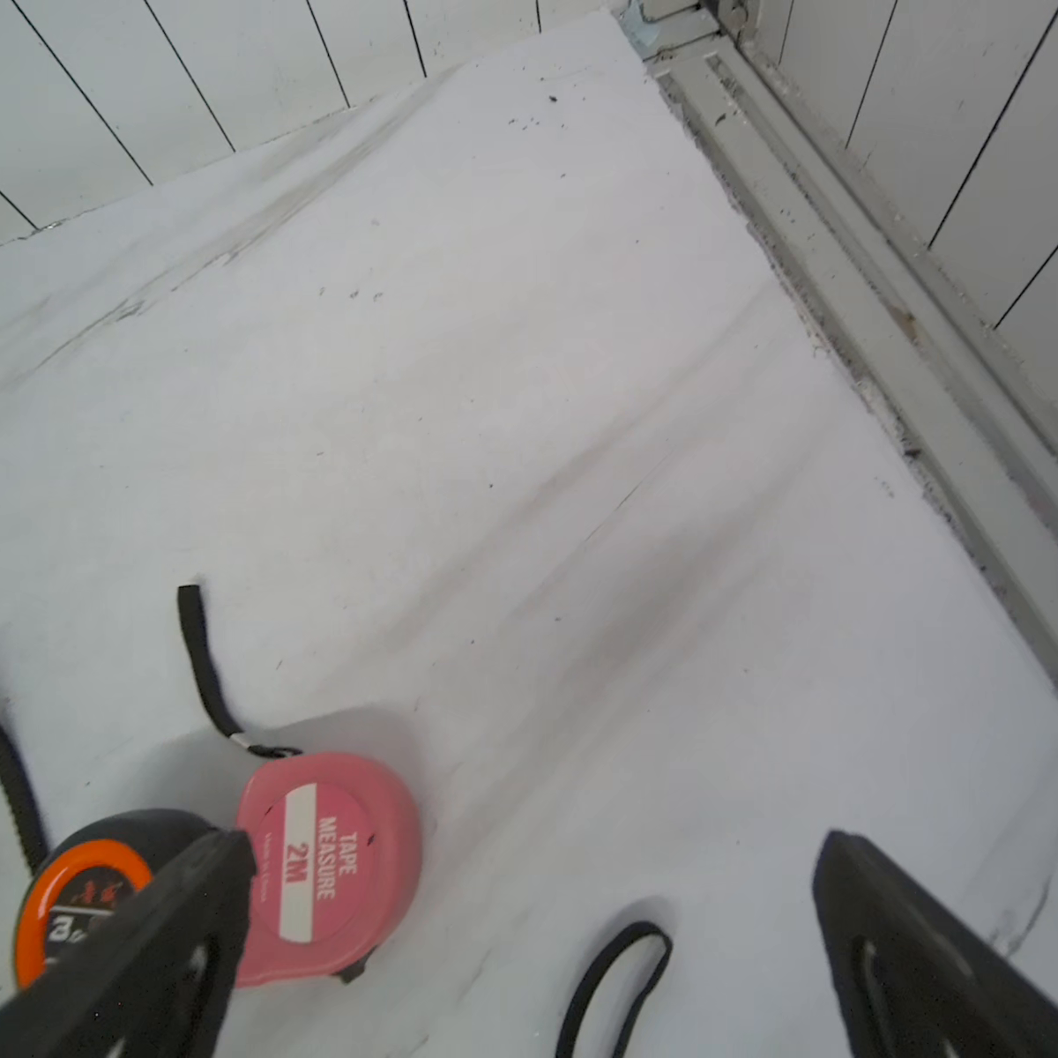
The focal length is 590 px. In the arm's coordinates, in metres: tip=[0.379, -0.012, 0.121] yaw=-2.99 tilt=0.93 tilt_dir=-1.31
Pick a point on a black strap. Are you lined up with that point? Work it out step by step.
Black strap: pixel (636, 931)
Spot straight below the gripper: (582, 855)
Gap right in the image ≈ 0.015 m
Gap up in the image ≈ -0.019 m
Image right, in the arm's axes = (cos(yaw), sin(yaw)) = (cos(-2.99), sin(-2.99)) = (-0.989, -0.151)
Image up, in the arm's axes = (-sin(yaw), cos(yaw)) = (0.151, -0.989)
Move = gap right × image right + gap up × image up = 0.015 × (-0.989, -0.151) + (-0.019) × (0.151, -0.989) = (-0.018, 0.017) m
Goal = tip + move = (0.379, -0.012) + (-0.018, 0.017) = (0.361, 0.005) m
Distance to move = √((-0.018)² + 0.017²) = 0.025 m
Lined up (within 0.02 m)? 0.025 ≥ 0.02, so no
